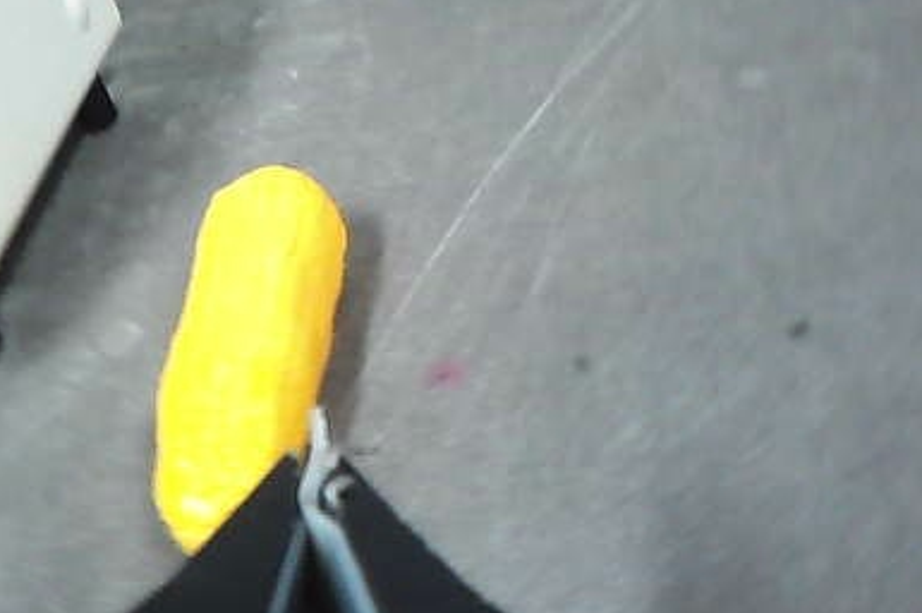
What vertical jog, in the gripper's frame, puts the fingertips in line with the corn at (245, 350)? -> Down 4.5 centimetres
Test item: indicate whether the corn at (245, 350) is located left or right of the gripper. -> left
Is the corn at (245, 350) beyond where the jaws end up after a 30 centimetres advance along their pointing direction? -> No
